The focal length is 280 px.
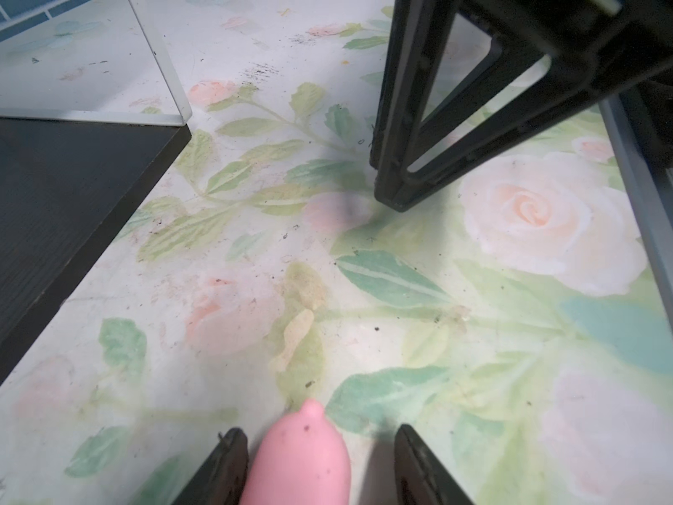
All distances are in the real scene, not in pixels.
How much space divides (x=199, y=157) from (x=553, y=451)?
0.225m

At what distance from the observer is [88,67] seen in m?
0.277

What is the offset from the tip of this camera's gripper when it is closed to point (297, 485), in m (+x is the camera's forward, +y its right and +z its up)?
(-0.018, -0.005, -0.004)

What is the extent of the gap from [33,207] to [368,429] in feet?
0.684

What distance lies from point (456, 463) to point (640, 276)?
117mm

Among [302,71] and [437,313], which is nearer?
[437,313]

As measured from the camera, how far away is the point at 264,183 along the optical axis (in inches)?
6.80

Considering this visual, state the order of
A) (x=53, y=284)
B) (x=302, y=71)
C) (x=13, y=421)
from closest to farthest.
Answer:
(x=13, y=421)
(x=53, y=284)
(x=302, y=71)

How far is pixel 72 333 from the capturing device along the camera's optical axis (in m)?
0.118

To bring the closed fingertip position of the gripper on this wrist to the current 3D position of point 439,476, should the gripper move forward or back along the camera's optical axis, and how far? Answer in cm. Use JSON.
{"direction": "back", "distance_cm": 2.3}

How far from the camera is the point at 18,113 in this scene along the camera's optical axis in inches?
8.26

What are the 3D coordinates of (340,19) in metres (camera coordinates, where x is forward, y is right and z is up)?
(0.322, 0.003, 0.234)

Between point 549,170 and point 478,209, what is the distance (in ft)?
0.182

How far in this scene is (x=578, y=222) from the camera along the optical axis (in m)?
0.151

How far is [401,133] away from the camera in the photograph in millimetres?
101

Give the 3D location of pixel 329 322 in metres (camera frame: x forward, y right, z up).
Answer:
(0.120, -0.004, -0.029)

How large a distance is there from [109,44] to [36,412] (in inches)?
14.47

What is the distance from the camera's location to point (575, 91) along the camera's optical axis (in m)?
0.086

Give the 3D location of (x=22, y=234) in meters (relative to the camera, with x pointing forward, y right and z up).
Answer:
(0.140, -0.166, 0.009)

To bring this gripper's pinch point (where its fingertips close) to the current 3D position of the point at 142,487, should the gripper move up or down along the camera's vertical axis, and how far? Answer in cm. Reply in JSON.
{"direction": "down", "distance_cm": 1.7}

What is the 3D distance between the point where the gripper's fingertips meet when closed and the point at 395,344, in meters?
0.042

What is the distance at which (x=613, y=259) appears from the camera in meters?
0.138

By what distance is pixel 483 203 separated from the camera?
0.159m

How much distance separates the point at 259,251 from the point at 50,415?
0.102 metres

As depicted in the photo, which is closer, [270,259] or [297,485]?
[297,485]

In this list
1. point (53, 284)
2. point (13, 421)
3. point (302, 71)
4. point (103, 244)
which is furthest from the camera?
point (302, 71)
